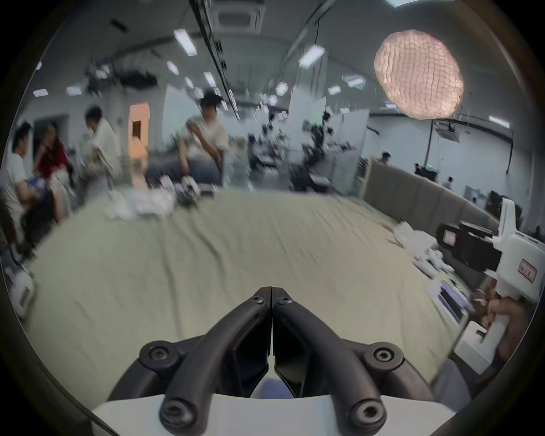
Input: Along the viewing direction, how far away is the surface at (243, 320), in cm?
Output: The z-distance from the camera to the surface at (243, 320) is 7 cm.
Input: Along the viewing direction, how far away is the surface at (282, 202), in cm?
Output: The z-distance from the camera to the surface at (282, 202) is 89 cm.
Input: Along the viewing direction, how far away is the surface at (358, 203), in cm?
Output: The z-distance from the camera to the surface at (358, 203) is 111 cm.
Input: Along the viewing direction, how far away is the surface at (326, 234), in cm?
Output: The z-distance from the camera to the surface at (326, 234) is 64 cm.
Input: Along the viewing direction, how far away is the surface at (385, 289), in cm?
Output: The z-distance from the camera to the surface at (385, 289) is 38 cm.
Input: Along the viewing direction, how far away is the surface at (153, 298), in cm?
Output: The z-distance from the camera to the surface at (153, 298) is 26 cm.
